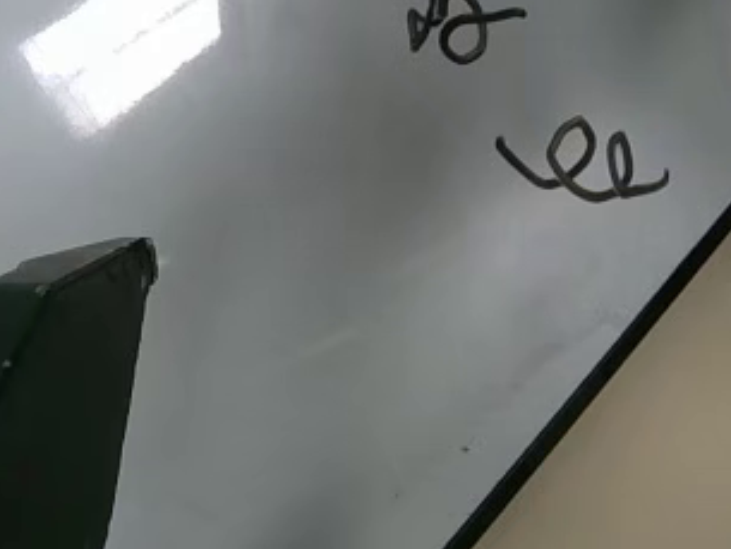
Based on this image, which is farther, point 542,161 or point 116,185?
point 542,161

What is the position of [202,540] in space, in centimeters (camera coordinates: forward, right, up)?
(15.5, -2.6, -4.2)

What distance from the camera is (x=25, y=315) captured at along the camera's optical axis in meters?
0.08

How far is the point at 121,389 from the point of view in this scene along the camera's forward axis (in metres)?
0.10

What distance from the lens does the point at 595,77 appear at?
19.6 cm

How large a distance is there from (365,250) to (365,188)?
0.01 metres

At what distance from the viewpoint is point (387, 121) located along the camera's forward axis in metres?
0.17

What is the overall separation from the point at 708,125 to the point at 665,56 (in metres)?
0.02

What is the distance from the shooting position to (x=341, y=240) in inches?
6.66

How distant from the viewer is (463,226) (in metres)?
0.18

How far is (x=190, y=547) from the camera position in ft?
0.51

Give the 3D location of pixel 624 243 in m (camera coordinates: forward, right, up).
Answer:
(0.195, 0.054, 0.007)

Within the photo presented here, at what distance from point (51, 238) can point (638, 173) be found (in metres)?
0.12

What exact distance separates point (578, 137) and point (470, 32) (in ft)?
0.10

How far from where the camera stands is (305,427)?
6.45 inches

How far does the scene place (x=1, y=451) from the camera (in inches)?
2.70

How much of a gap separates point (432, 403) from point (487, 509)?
0.072 feet

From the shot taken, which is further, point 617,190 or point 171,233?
point 617,190

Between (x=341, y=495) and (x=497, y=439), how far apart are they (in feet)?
0.11

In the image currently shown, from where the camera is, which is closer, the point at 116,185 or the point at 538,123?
the point at 116,185

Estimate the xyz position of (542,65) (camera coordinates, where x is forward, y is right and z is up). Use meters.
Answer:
(0.190, 0.036, 0.043)
